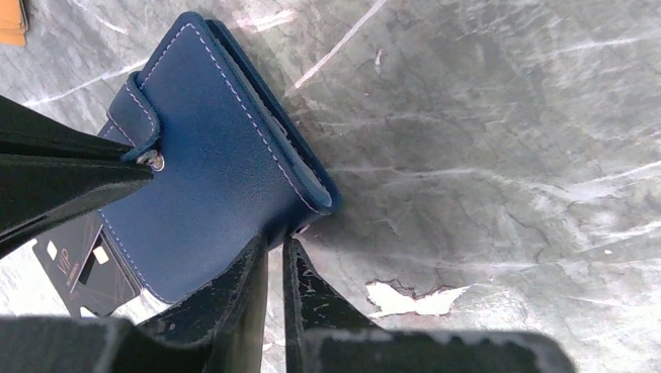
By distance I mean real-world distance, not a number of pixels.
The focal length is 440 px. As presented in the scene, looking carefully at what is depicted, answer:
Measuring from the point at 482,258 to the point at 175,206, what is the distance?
109 millimetres

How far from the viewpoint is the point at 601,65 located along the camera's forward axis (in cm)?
10.0

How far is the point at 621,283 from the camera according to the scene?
11.3cm

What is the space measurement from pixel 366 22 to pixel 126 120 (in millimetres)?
98

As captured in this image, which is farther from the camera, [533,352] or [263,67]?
[263,67]

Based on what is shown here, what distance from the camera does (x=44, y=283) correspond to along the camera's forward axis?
28.0cm

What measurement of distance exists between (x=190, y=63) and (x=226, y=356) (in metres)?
0.11

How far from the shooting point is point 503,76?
0.360 ft

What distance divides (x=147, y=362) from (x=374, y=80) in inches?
4.04

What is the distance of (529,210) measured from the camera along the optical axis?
4.62 inches

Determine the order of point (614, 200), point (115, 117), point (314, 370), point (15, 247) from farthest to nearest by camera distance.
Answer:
point (115, 117) → point (15, 247) → point (614, 200) → point (314, 370)

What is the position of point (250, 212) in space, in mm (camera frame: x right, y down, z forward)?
(-27, 9, 146)

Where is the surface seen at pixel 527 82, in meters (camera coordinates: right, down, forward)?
(0.046, -0.025, 0.108)

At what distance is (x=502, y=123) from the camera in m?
0.11

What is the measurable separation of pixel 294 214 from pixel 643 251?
0.09 m

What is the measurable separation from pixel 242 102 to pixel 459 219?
0.242 feet

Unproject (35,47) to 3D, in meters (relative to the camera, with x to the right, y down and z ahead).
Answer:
(-0.140, -0.067, 0.196)

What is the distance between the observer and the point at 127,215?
0.578ft

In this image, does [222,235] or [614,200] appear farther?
[222,235]

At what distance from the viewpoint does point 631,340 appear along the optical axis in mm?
116

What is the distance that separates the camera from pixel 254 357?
0.10 metres

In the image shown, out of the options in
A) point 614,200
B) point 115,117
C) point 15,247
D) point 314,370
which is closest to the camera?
point 314,370
